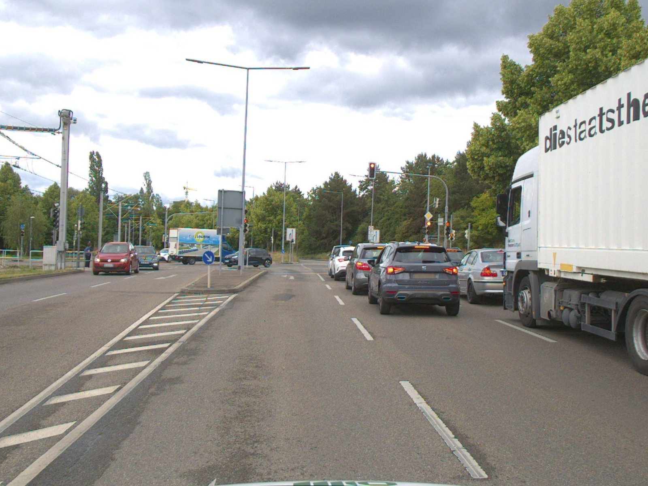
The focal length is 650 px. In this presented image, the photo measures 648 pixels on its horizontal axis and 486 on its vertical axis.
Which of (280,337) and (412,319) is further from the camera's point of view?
(412,319)

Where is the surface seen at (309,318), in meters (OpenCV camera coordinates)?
(-0.29, 1.46, 13.19)

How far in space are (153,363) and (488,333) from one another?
19.3ft

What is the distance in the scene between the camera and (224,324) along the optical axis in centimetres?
1223

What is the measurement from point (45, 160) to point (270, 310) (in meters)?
24.0

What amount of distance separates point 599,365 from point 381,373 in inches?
118

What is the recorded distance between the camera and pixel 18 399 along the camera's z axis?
622cm

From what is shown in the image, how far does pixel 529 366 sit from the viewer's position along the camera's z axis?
27.6 feet

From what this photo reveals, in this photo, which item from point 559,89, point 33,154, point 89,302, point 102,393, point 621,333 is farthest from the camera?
point 33,154

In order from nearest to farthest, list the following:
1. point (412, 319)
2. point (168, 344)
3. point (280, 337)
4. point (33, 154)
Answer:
1. point (168, 344)
2. point (280, 337)
3. point (412, 319)
4. point (33, 154)

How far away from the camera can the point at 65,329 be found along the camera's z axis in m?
11.1

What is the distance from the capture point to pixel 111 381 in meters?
7.13

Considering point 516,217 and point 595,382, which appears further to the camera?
point 516,217

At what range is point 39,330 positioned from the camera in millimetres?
10890

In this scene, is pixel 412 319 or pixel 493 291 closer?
pixel 412 319

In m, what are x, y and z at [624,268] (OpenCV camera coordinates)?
(3.91, 0.32, 8.59)

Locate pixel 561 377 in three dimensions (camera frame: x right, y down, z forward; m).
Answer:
(2.77, 1.50, 7.68)

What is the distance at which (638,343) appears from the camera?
8299 millimetres

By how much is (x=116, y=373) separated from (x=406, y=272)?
24.7 feet

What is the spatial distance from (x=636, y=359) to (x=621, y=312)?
70 cm

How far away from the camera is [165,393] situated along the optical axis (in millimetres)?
6720

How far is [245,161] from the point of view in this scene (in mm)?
37585

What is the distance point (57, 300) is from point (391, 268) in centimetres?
874
